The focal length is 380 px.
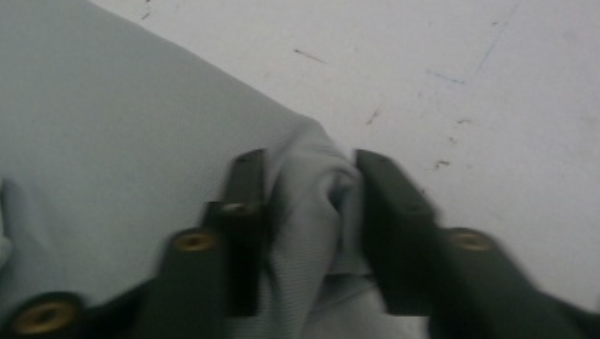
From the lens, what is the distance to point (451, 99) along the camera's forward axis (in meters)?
0.133

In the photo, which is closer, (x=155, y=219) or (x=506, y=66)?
(x=155, y=219)

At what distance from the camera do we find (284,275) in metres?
0.087

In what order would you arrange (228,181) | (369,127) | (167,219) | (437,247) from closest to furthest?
(437,247)
(228,181)
(167,219)
(369,127)

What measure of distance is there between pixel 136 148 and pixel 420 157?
0.097m

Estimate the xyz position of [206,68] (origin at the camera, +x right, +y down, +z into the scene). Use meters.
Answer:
(-0.038, -0.041, 0.151)

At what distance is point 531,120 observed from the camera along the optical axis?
0.125 metres

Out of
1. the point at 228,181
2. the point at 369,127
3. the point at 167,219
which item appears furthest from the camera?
the point at 369,127

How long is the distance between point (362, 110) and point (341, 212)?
2.16 inches

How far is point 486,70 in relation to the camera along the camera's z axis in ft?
0.451

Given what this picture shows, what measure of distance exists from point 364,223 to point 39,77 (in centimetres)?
16.0

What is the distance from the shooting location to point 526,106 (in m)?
0.128

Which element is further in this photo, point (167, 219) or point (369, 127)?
point (369, 127)

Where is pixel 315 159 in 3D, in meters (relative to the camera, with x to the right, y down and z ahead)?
(0.004, -0.003, 0.097)

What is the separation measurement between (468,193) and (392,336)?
0.048m

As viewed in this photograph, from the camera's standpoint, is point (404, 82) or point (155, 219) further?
point (404, 82)

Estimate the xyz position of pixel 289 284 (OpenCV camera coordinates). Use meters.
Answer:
(-0.003, 0.026, 0.087)

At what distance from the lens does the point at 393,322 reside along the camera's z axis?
0.102m

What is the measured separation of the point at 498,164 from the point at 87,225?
129 mm

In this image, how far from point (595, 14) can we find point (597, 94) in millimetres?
38

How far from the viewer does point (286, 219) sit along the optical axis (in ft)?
0.296

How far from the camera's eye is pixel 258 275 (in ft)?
0.252

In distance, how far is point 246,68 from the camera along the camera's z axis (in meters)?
0.154
